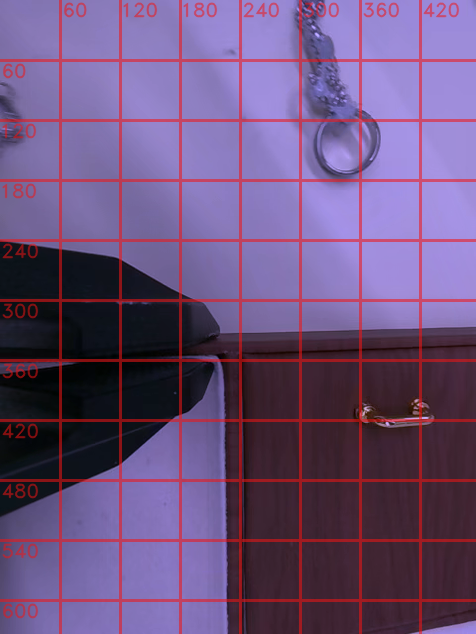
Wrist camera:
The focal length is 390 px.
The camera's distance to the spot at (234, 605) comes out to 0.094 m.
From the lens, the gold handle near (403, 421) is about 0.097 m away.
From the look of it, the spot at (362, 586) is 0.104 m from the camera.
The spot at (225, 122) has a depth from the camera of 0.125 m.
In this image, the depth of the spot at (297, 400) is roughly 0.095 m.
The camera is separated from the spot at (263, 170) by 0.129 m.
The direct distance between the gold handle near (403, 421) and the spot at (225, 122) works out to 0.105 m.
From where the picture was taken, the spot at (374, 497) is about 0.102 m away.
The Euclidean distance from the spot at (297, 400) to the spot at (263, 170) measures 0.077 m.
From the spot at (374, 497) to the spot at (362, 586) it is 0.026 m.
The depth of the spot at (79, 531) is 0.098 m.
